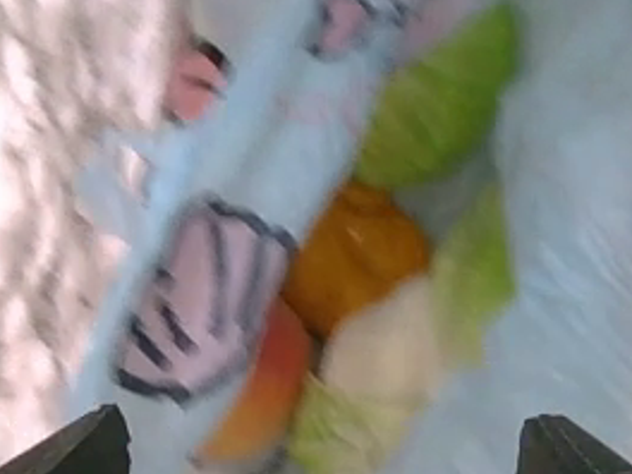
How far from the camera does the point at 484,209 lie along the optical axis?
0.37 m

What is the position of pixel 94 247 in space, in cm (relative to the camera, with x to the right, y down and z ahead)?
(-10.0, 0.6, 43.3)

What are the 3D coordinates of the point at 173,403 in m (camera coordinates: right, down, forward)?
(-0.029, 0.035, 0.195)

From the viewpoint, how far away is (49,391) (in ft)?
1.41

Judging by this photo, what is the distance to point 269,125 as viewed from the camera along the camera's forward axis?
210mm

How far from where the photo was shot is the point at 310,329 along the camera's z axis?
0.38 metres

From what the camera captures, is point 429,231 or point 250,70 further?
point 429,231

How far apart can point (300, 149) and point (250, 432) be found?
0.529ft

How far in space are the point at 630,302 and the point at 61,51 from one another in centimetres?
28.0

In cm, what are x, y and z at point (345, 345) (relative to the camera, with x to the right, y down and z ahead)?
(1.1, 3.9, 33.2)

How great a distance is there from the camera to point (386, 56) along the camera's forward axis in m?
0.23

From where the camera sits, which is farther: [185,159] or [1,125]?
[1,125]

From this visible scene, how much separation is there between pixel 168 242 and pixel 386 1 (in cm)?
8.5

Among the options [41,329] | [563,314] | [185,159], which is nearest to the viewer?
[185,159]

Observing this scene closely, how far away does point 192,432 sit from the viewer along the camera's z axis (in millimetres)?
199

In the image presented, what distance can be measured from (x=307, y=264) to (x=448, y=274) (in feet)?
0.23

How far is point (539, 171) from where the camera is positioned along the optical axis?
39.5 centimetres

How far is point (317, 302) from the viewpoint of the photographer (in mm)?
383

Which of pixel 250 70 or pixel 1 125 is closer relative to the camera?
pixel 250 70

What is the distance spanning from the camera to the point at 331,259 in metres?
0.38

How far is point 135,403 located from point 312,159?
0.218ft

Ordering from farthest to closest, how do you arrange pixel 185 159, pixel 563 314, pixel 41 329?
pixel 41 329
pixel 563 314
pixel 185 159

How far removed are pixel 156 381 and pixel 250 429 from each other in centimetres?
15.5
